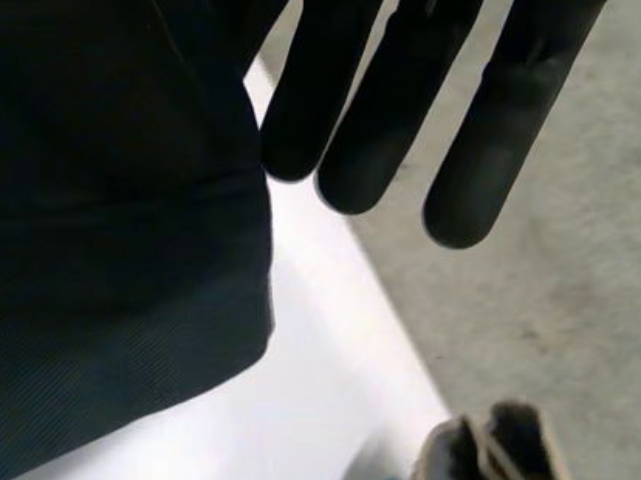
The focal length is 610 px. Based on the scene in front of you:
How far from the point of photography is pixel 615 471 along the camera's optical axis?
0.583 metres

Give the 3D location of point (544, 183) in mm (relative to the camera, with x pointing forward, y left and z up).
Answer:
(572, -203, 52)

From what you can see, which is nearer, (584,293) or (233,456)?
(233,456)

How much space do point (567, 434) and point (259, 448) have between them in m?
0.384

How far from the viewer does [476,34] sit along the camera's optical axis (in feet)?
1.883

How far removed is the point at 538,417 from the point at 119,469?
0.671ft

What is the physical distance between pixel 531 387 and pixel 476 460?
0.301 meters

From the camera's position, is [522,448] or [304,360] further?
[304,360]

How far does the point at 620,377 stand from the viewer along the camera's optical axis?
0.571 meters

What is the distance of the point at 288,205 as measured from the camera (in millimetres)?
521

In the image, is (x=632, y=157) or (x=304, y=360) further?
(x=632, y=157)

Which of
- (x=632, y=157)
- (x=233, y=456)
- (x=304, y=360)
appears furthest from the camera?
(x=632, y=157)

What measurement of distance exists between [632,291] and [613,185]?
96mm

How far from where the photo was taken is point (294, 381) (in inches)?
15.34

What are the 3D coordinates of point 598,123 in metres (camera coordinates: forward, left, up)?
(0.550, -0.242, 0.103)

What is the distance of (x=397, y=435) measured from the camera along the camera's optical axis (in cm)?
48.3

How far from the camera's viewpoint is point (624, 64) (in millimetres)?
537

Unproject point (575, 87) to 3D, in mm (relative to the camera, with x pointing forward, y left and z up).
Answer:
(552, -224, 135)

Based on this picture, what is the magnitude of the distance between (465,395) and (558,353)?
0.322ft

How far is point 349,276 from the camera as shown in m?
0.566

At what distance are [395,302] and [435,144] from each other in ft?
0.538

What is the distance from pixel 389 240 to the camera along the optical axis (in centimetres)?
62.8

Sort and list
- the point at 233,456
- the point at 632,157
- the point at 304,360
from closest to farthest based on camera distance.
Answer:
the point at 233,456 → the point at 304,360 → the point at 632,157
